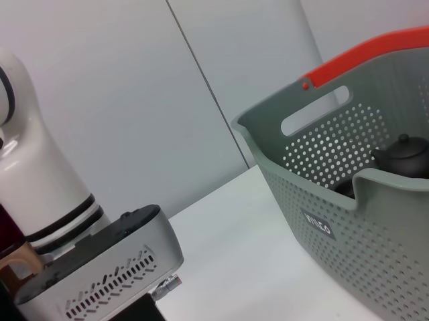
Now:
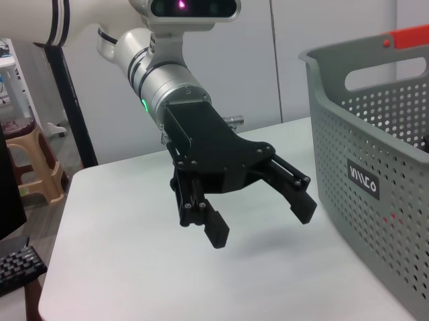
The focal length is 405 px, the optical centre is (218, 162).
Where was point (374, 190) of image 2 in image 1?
[329, 232]
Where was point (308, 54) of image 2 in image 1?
[238, 121]
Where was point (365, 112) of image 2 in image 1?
[310, 149]
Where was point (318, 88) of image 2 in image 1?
[255, 150]
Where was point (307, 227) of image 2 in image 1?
[293, 272]
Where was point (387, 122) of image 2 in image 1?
[333, 151]
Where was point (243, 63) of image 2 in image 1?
[194, 128]
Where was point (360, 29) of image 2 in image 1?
[287, 66]
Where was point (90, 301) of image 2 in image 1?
out of view
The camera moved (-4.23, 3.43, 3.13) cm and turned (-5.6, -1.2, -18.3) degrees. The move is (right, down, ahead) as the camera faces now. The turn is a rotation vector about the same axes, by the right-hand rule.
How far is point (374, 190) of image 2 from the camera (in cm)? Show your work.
Match in image 1: (329, 232)
Lens distortion: small
Corrected for the turn = (329, 232) rotated by (5.6, 1.2, 18.3) degrees = (315, 225)
Disparity in x = 315 - 374 = -59 px
Pixels from centre = 315 - 218 = 97 px
Depth = (focal length * move right - pixels from centre * move ahead) / disparity = (405 * (-4.23) - 97 * 3.13) / (-59) = (-1713.15 - 303.61) / (-59) = -2016.76 / (-59) = 34.2 cm
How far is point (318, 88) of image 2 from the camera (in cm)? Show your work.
Match in image 1: (255, 150)
Lens distortion: small
Corrected for the turn = (255, 150) rotated by (5.6, 1.2, 18.3) degrees = (272, 124)
Disparity in x = 272 - 318 = -46 px
Pixels from centre = 272 - 218 = 54 px
Depth = (focal length * move right - pixels from centre * move ahead) / disparity = (405 * (-4.23) - 54 * 3.13) / (-46) = (-1713.15 - 169.02) / (-46) = -1882.17 / (-46) = 40.9 cm
